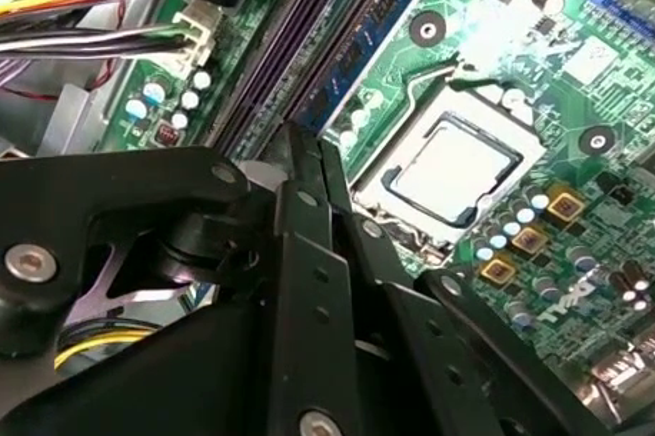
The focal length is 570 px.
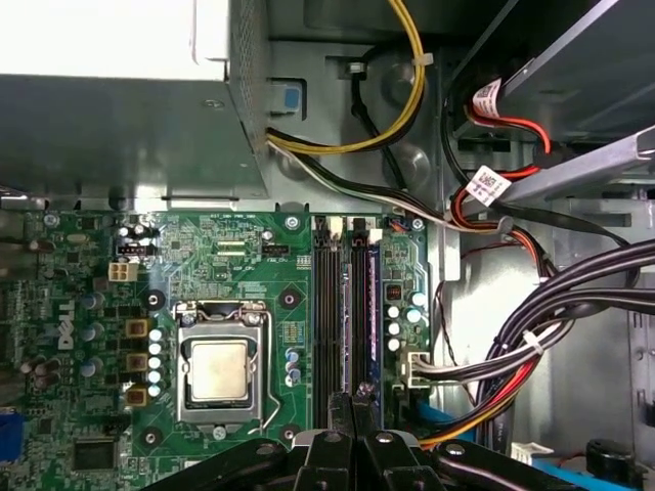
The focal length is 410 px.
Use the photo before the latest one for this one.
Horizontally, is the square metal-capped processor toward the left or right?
right
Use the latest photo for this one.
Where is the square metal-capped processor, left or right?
left
